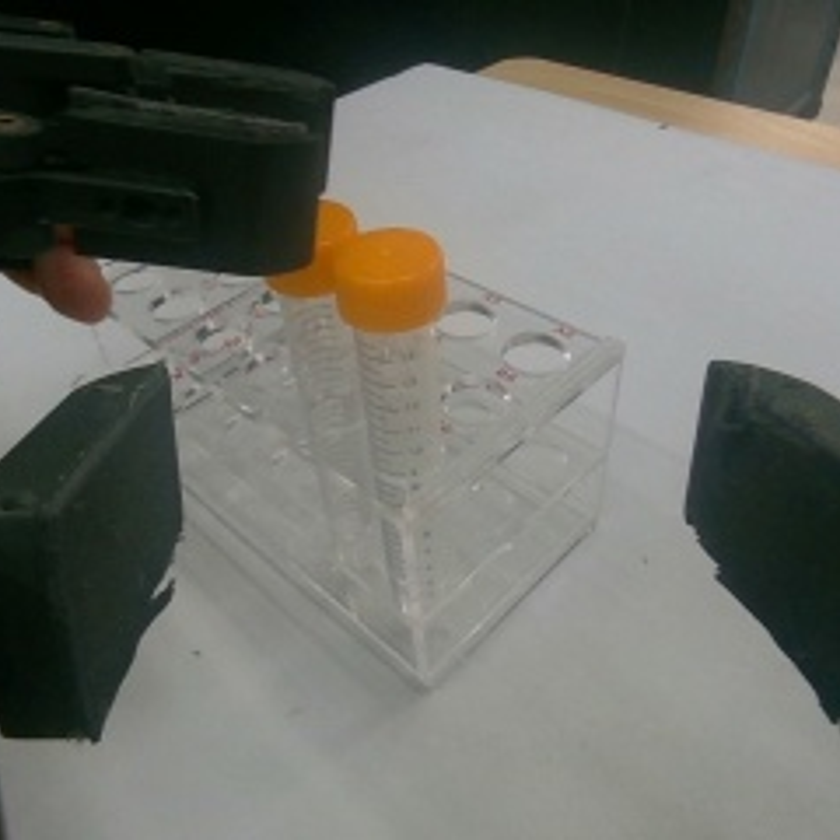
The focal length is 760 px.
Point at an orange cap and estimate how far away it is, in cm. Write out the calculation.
Position in the image: (390, 260)
Edges: (339, 285), (443, 275)
Size in pixels = √((443 − 339)² + (285 − 275)²) = 104 px
Physical size ≈ 1.9 cm
Distance from the camera = focal length × physical size ÷ size in pixels = 760 × 1.9 ÷ 104 = 13.9 cm
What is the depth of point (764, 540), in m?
0.089
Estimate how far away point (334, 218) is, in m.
0.151
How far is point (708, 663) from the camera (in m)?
0.205
